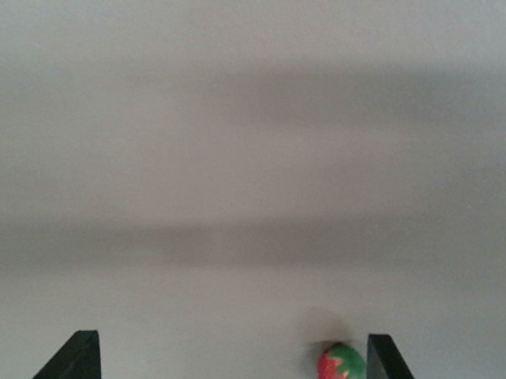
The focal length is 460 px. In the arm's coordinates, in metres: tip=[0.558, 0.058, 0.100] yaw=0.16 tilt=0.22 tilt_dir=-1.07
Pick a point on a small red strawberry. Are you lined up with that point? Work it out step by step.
Small red strawberry: pixel (342, 370)
Spot straight below the gripper: (233, 222)
Gap right in the image: about 0.065 m
Gap up in the image: about -0.100 m
Image right, in the arm's axes = (cos(yaw), sin(yaw)) = (cos(0.16), sin(0.16)) = (0.987, 0.159)
Image up, in the arm's axes = (-sin(yaw), cos(yaw)) = (-0.159, 0.987)
Move = gap right * image right + gap up * image up = 0.065 * (0.987, 0.159) + (-0.100) * (-0.159, 0.987) = (0.080, -0.088) m
New position = tip + move = (0.558, 0.058) + (0.080, -0.088) = (0.638, -0.030) m
Length of the move = sqrt(0.080^2 + (-0.088)^2) = 0.119 m
Lined up (within 0.02 m)? 0.119 >= 0.02, so no
